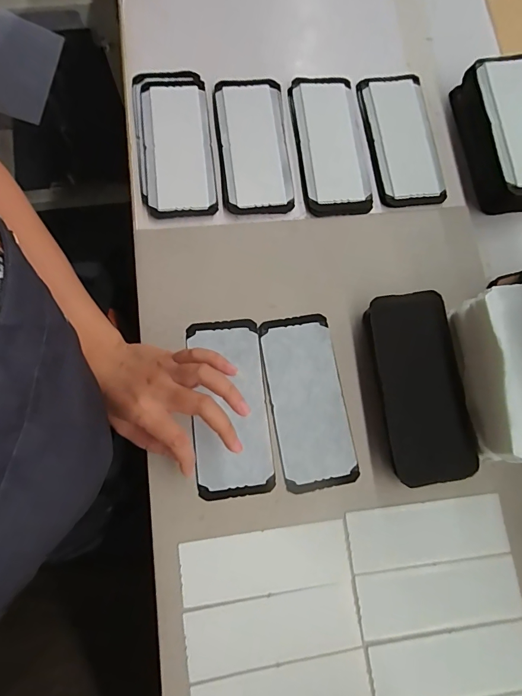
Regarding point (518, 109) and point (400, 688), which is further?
point (518, 109)

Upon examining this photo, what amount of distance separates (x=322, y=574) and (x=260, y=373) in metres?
0.188

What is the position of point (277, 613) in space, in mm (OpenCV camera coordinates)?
(14, 229, 345)

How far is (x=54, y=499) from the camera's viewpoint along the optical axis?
9.94 inches

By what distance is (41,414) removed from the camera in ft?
0.815

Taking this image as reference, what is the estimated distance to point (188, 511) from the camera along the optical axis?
0.359m

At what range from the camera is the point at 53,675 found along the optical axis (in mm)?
553

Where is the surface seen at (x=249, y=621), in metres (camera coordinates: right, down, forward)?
(-0.010, 0.234, 0.342)

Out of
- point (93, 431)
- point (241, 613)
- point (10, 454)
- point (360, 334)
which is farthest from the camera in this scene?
point (360, 334)

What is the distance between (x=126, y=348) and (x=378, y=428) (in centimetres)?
25.2

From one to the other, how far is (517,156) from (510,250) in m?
0.092

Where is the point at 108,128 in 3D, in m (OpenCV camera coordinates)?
(-0.357, -0.514, 0.938)

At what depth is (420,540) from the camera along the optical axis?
1.195ft

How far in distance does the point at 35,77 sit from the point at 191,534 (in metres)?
0.758

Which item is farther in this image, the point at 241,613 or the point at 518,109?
the point at 518,109

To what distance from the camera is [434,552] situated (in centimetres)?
36.2

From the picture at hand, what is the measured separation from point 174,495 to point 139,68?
44.7cm

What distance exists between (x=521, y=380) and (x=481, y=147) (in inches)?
10.30

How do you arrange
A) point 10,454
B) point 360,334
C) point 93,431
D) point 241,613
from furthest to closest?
point 360,334, point 241,613, point 93,431, point 10,454

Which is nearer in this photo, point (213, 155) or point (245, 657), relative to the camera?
point (245, 657)

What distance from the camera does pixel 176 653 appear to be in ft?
1.097

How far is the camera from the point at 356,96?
46.1 cm

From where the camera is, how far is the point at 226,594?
346 mm
